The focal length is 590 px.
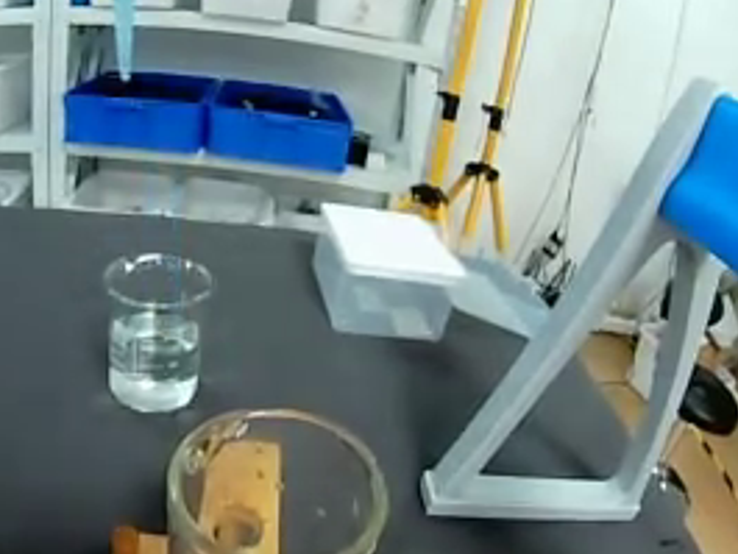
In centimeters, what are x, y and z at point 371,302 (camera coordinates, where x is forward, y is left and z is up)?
(47.7, -0.2, -2.0)

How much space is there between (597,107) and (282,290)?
232.1cm

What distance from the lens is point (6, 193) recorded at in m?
1.711

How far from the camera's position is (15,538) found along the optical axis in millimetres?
229

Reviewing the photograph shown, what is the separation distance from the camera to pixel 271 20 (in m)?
1.528

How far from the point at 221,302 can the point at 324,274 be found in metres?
0.098

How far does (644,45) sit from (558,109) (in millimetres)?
575

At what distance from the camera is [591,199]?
2.594m

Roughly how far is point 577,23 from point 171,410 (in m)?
2.429

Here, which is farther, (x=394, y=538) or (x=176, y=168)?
(x=176, y=168)

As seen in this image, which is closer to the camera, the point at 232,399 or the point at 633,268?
the point at 633,268

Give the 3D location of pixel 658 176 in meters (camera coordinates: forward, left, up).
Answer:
(0.251, -0.138, 0.050)

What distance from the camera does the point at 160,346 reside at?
0.324 m

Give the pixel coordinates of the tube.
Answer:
[274, 527]

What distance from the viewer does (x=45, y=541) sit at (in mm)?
234

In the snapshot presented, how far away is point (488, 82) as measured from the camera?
7.325ft

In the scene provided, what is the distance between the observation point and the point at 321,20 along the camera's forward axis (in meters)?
1.566

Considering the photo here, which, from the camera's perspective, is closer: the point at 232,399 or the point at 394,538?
the point at 394,538
